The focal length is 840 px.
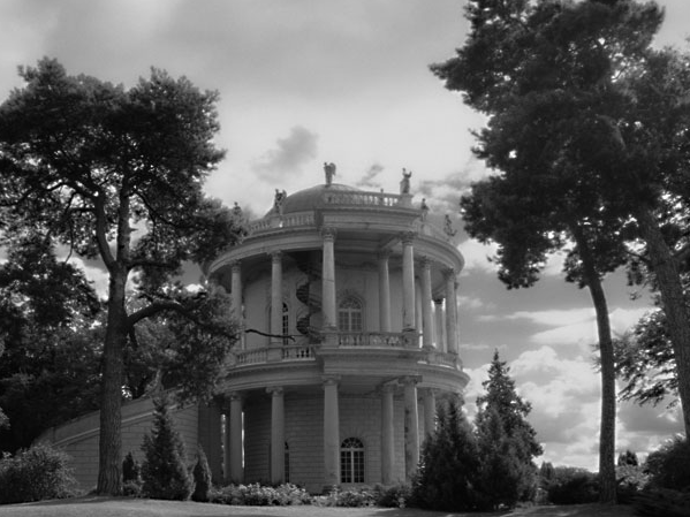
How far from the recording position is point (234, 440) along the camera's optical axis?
39.3 metres

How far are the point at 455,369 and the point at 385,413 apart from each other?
552 centimetres

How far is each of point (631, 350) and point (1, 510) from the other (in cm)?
2278

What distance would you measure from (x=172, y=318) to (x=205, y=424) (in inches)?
617

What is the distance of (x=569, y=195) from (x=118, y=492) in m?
15.1

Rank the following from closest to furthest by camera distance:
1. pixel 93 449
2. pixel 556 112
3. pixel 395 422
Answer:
pixel 556 112 < pixel 93 449 < pixel 395 422

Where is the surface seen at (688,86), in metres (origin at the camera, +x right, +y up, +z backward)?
(10.49, 5.25, -26.12)

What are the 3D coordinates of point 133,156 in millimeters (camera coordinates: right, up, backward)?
(-6365, 3079, -25068)

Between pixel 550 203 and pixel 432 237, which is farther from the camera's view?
pixel 432 237

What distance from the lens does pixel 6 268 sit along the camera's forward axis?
79.9 feet

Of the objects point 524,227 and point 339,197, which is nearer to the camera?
point 524,227

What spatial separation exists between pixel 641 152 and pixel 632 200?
141 cm

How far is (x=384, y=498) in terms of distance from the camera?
2690 centimetres

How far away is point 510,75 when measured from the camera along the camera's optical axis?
84.1ft

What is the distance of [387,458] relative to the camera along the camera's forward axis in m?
36.1

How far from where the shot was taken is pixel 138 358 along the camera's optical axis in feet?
161

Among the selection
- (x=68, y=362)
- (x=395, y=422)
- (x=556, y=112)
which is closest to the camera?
(x=556, y=112)

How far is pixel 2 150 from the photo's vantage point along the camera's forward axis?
24.8 m

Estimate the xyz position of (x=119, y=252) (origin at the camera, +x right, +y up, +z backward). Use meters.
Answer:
(-6.92, 0.18, -25.58)

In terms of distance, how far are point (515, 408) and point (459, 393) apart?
24.6 m

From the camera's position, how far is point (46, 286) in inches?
960

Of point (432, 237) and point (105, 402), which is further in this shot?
point (432, 237)

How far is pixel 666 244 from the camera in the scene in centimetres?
2535
